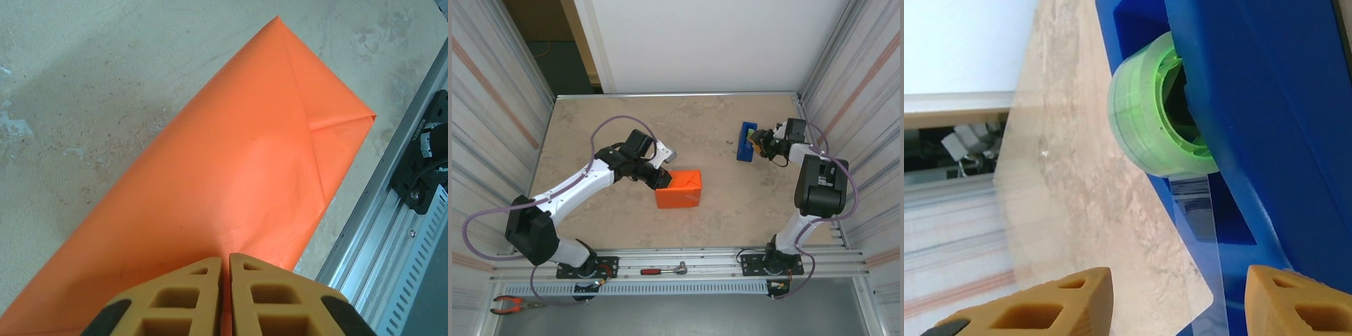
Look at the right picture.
Relative to the gripper, how far over to the left or right is the green roll at (x=1150, y=119)? [inches]
Left: 0.3 inches.
Which way, up or down in the wrist camera picture, should the jaws move so they point straight at the green roll at (x=1150, y=119)?
Up.
How far does the TCP still need to travel forward to reach the level of the green roll at (x=1150, y=119)? [inches]
0.8 inches.
